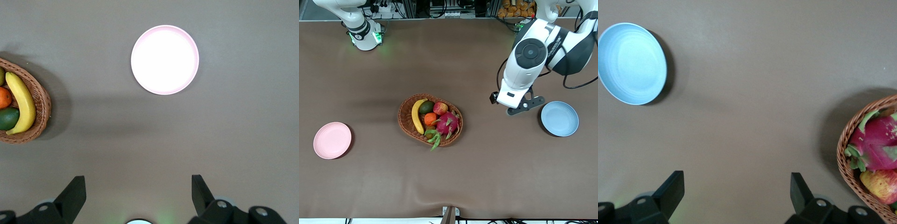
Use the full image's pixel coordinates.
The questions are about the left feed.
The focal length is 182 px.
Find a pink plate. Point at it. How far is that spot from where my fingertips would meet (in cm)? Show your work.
Where the fingertips would meet: pixel (138, 178), depth ≈ 16.4 cm
Pink plate: pixel (165, 59), depth ≈ 53.8 cm
Forward = object depth - fingertip depth = 53.8 - 16.4 = 37.4 cm
Right of the fingertips ≈ 5.4 cm
Down from the fingertips ≈ -21.7 cm
Distance = sqrt(forward^2 + right^2 + down^2) = sqrt(37.4^2 + 5.4^2 + (-21.7)^2) = 43.6 cm
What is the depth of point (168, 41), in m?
0.526
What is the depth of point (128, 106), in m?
0.582
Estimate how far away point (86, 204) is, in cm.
67.1
